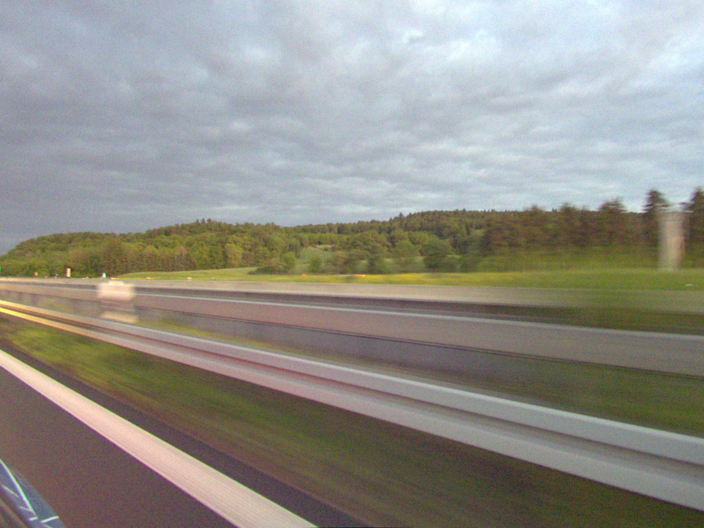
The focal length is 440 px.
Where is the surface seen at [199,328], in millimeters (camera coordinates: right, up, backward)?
(-4316, -1788, -12636)

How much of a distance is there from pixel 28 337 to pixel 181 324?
306 centimetres

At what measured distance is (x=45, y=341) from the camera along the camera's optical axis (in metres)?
9.20

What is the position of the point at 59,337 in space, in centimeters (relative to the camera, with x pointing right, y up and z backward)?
(-614, -150, -942)

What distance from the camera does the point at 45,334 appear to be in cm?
989

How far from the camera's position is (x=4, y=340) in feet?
32.9

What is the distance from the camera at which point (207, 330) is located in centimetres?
1227

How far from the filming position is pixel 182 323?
11.2 m

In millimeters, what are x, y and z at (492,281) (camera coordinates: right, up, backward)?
(13467, -1587, -41520)

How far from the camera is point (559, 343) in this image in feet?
31.1

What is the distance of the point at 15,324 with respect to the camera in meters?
12.7

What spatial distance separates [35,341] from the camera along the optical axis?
9.31 m

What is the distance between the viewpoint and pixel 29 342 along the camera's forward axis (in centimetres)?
911
